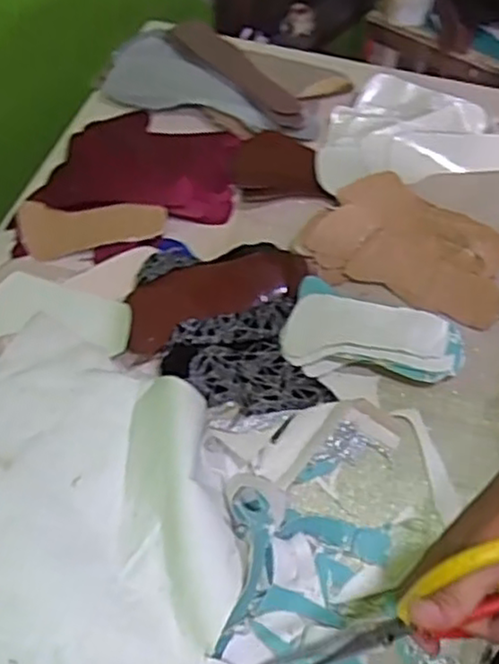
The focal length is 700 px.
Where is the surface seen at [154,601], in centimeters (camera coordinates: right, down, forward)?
(-7.5, 21.4, 57.0)

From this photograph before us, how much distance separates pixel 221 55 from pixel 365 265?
0.366 metres

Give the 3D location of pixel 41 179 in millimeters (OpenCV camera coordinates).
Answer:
(-255, -187, 851)

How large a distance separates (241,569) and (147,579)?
3.04 inches

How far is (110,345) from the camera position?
0.696 meters

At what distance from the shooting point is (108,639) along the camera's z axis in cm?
54.3

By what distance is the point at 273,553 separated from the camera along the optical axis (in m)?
0.583

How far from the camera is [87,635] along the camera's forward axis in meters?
0.544

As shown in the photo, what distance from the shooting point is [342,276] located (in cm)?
76.7

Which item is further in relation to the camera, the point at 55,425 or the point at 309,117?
the point at 309,117

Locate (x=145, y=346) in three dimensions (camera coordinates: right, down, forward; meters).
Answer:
(-0.102, 0.014, 0.689)

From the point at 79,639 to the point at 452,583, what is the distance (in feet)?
0.973

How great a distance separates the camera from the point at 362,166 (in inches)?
33.40

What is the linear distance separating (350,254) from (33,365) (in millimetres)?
354

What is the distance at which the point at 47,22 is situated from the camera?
1.082 metres

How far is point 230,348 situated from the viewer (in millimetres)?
702

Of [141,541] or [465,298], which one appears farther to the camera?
[465,298]

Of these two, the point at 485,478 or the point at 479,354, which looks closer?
the point at 485,478

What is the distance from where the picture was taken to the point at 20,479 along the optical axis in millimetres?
620

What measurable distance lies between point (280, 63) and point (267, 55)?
0.025m

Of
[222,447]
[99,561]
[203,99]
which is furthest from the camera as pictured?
[203,99]

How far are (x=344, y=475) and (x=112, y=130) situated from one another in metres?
0.494

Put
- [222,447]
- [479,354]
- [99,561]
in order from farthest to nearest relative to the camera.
[479,354] → [222,447] → [99,561]
